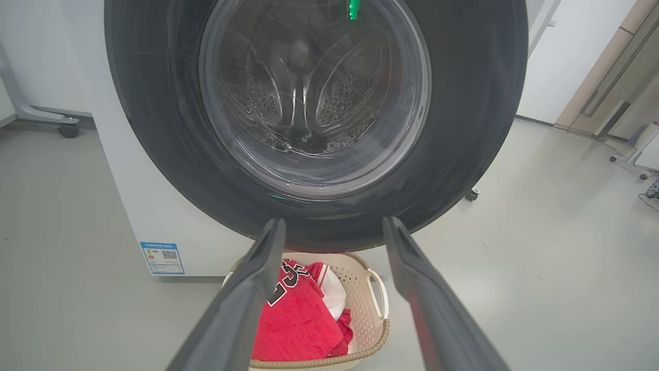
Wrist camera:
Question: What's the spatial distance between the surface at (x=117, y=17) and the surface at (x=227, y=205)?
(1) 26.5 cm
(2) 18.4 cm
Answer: (1)

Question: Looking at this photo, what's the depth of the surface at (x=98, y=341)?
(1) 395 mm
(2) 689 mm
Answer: (1)

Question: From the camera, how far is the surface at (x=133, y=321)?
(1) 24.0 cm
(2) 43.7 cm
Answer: (2)

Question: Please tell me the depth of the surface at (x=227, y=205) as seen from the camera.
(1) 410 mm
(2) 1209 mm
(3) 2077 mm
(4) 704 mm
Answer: (1)

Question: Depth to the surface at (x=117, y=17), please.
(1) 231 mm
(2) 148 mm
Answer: (1)

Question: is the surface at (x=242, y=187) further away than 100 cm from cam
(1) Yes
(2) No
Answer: (2)

